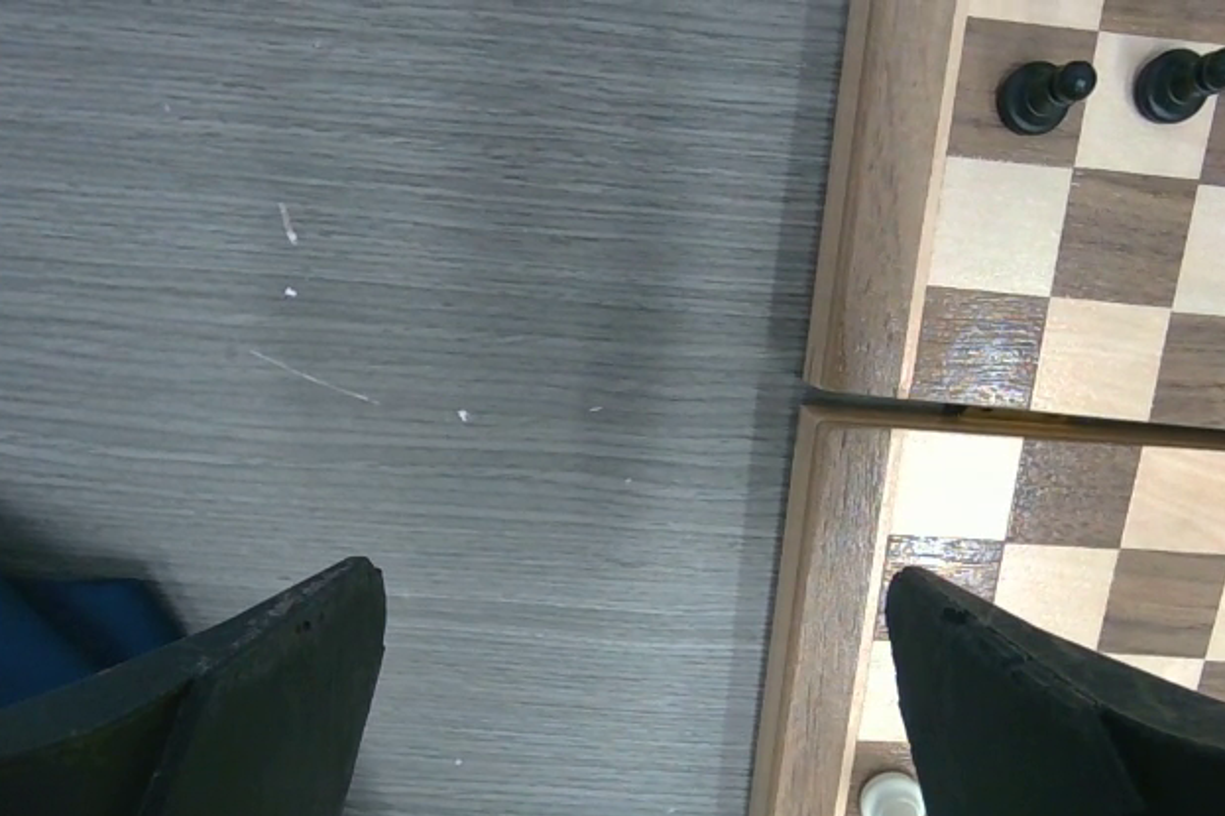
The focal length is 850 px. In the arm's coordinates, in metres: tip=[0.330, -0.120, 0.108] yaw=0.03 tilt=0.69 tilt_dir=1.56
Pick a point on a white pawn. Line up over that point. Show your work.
White pawn: pixel (893, 801)
Where the gripper would land: (626, 479)
Gap right in the image ≈ 0.072 m
Gap up in the image ≈ -0.083 m
Image right, in the arm's axes = (cos(yaw), sin(yaw)) = (cos(0.03), sin(0.03)) = (1.000, 0.030)
Image up, in the arm's axes = (-sin(yaw), cos(yaw)) = (-0.030, 1.000)
Move = gap right * image right + gap up * image up = 0.072 * (1.000, 0.030) + (-0.083) * (-0.030, 1.000) = (0.074, -0.081) m
Target = tip + move = (0.330, -0.120) + (0.074, -0.081) = (0.404, -0.201) m
Length of the move = sqrt(0.074^2 + (-0.081)^2) = 0.110 m
Lined up before moving (within 0.02 m)? 0.110 >= 0.02, so no
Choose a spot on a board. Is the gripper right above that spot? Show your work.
Board: pixel (1129, 270)
Where the gripper would land: (626, 479)
Gap right in the image ≈ 0.122 m
Gap up in the image ≈ 0.056 m
Image right, in the arm's axes = (cos(yaw), sin(yaw)) = (cos(0.03), sin(0.03)) = (1.000, 0.030)
Image up, in the arm's axes = (-sin(yaw), cos(yaw)) = (-0.030, 1.000)
Move = gap right * image right + gap up * image up = 0.122 * (1.000, 0.030) + 0.056 * (-0.030, 1.000) = (0.120, 0.060) m
Target = tip + move = (0.330, -0.120) + (0.120, 0.060) = (0.450, -0.060) m
Length of the move = sqrt(0.120^2 + 0.060^2) = 0.134 m
Lined up (within 0.02 m)? 0.134 >= 0.02, so no
